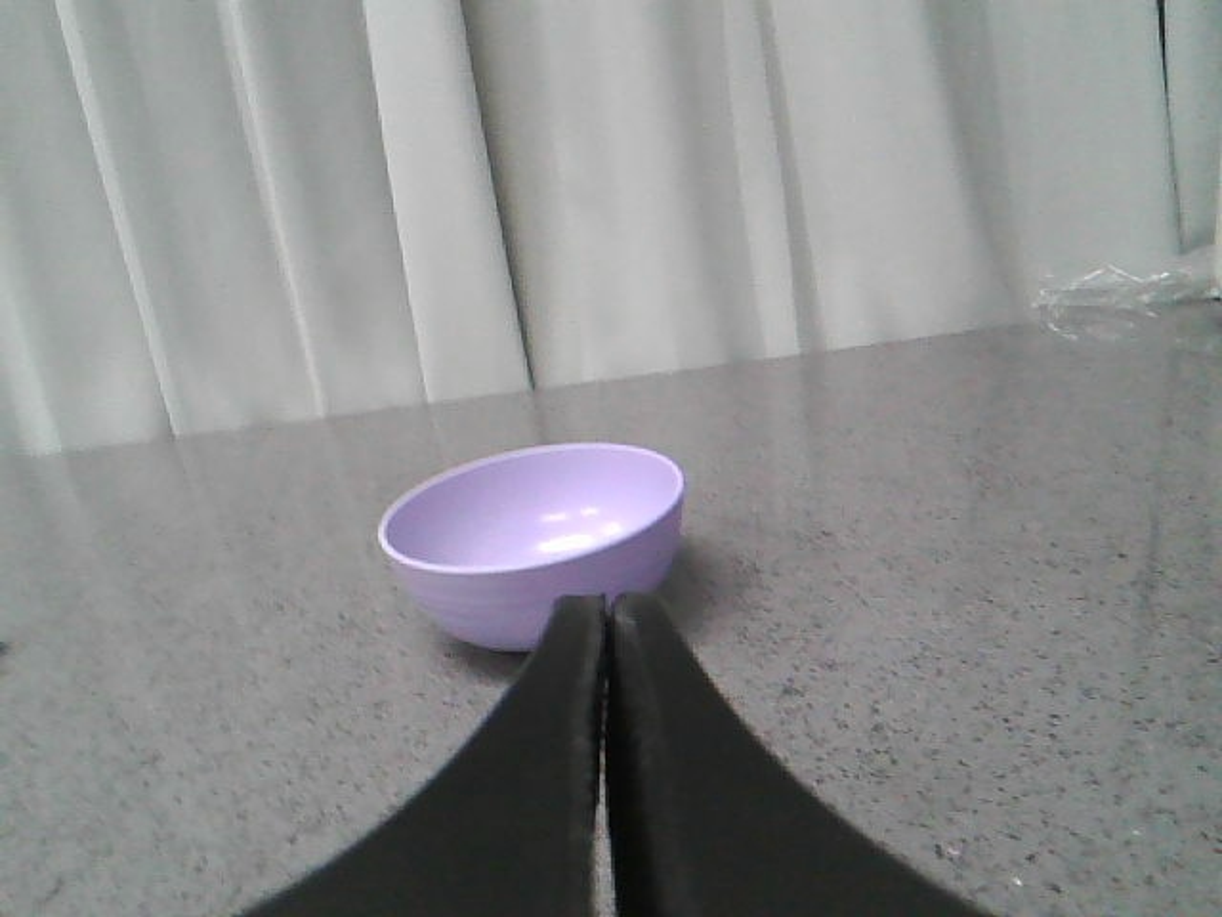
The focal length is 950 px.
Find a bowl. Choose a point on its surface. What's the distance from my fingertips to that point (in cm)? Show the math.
Where the fingertips would meet: at (611, 662), depth: about 12.0 cm
Bowl: at (506, 533), depth: about 46.5 cm
Ahead = object depth - fingertip depth = 46.5 - 12.0 = 34.5 cm
Right of the fingertips: about -5.1 cm
Down from the fingertips: about 2.3 cm
Distance = sqrt(ahead^2 + right^2 + down^2) = sqrt(34.5^2 + (-5.1)^2 + 2.3^2) = 35.0 cm
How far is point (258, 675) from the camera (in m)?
0.422
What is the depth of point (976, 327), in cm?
80.8
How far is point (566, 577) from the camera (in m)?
0.355
